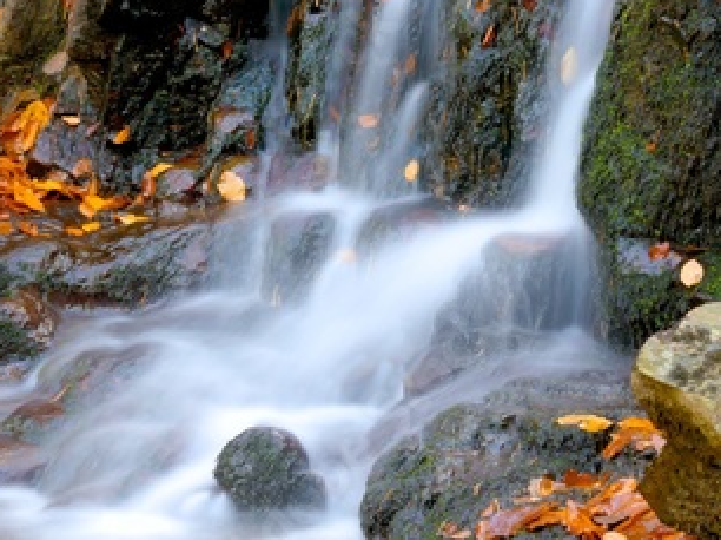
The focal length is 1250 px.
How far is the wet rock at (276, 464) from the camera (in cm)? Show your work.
Endpoints: (214, 478), (322, 479)
Physical size ≈ 33.8 cm
Apparent size = √((322 − 214)² + (479 − 478)²) = 108 px
Depth = focal length × physical size / apparent size = 1250 × 33.8 / 108 = 391.2 cm
